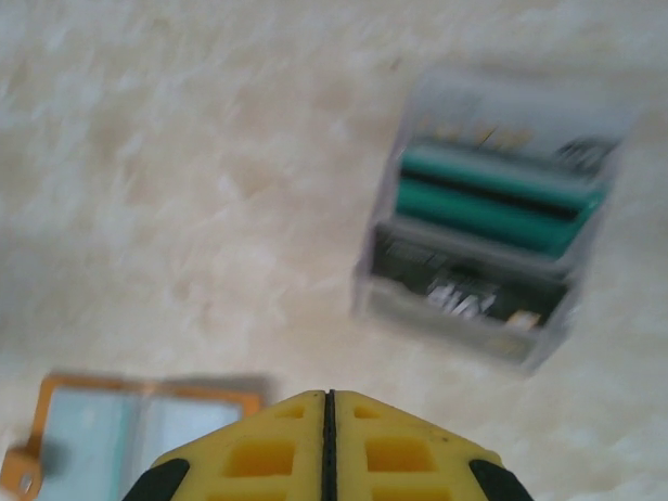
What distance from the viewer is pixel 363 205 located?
0.896 ft

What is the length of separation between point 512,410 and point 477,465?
0.631 feet

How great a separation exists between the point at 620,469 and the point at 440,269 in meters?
0.137

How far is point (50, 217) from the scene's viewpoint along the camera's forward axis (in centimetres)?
31.3

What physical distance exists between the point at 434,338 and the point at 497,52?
19.3 centimetres

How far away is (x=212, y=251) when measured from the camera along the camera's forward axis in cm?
28.4

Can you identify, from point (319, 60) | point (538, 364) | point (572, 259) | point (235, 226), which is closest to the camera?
point (572, 259)

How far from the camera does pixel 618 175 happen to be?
250mm

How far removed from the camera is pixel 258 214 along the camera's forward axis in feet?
0.933

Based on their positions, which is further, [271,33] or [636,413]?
[271,33]

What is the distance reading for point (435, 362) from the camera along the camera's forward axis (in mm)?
242

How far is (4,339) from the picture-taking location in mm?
295

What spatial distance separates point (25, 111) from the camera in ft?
1.128

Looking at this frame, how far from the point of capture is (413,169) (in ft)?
0.688

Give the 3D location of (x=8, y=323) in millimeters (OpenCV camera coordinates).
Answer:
(-232, 52, 297)

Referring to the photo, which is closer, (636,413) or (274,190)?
(636,413)

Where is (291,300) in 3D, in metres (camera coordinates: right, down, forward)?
(-0.027, 0.031, 0.266)

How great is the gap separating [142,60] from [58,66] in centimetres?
7.9

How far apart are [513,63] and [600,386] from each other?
0.668 ft

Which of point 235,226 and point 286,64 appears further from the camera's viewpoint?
point 286,64

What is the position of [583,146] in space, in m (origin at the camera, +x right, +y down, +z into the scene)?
(0.114, -0.047, 0.195)

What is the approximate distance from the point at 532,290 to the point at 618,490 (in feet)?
0.375

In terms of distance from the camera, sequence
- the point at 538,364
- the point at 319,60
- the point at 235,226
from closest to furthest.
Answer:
the point at 538,364
the point at 235,226
the point at 319,60
